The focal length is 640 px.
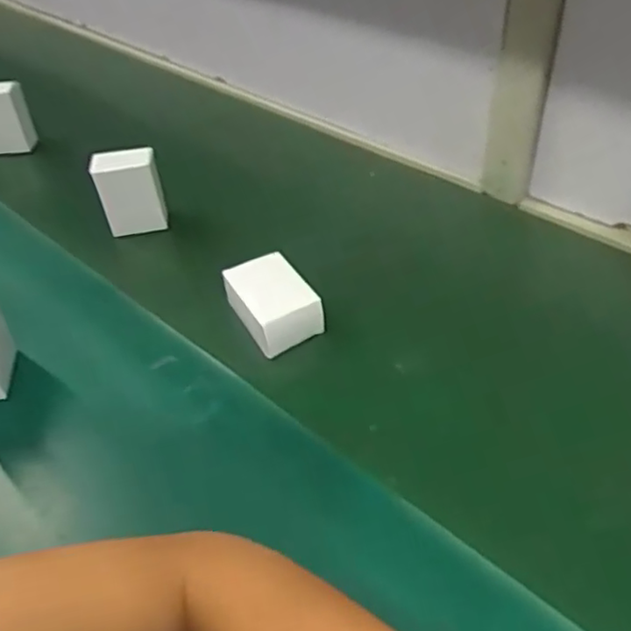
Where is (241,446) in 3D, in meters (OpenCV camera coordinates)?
(-0.062, 0.110, 0.538)

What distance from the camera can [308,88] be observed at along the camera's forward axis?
4.270 ft

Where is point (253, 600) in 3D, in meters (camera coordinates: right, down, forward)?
(-0.031, 0.142, 0.320)

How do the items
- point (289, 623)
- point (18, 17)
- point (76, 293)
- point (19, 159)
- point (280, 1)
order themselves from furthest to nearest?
1. point (18, 17)
2. point (280, 1)
3. point (19, 159)
4. point (76, 293)
5. point (289, 623)

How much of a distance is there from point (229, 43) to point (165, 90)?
0.791ft

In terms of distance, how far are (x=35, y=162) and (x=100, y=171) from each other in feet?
0.985

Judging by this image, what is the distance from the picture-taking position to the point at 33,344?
641 mm

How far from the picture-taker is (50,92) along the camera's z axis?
1291mm

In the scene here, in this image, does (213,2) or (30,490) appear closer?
(30,490)

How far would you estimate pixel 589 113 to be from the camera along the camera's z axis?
670mm

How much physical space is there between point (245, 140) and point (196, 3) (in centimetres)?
35.4

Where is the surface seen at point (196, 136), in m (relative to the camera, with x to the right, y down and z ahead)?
(-0.187, -0.282, 1.008)

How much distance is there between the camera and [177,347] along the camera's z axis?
0.618 m

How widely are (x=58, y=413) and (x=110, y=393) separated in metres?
0.049

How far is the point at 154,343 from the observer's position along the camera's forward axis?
2.037 feet

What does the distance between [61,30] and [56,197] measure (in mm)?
550

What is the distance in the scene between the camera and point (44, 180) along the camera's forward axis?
0.972 meters

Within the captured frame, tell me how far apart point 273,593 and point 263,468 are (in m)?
0.201

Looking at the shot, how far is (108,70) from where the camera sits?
3.878 feet

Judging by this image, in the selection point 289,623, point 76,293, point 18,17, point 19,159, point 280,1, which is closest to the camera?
point 289,623

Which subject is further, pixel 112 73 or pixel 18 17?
pixel 18 17

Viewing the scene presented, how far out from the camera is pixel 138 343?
62.4 centimetres

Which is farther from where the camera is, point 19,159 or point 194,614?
point 19,159
